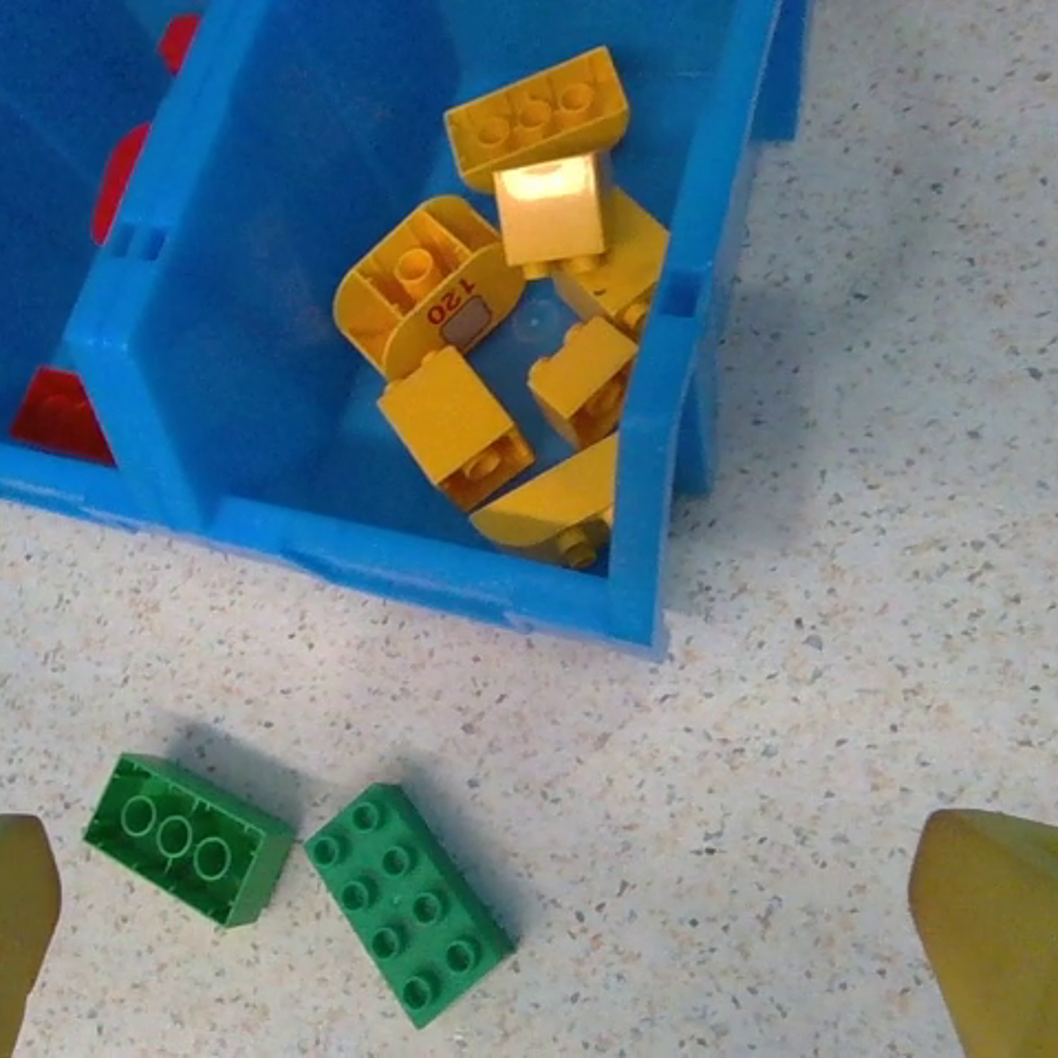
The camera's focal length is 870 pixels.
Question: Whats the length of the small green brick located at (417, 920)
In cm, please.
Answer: around 6.2 cm

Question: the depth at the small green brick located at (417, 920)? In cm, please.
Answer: around 24.6 cm

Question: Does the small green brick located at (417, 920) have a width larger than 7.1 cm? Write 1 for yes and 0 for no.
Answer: 0

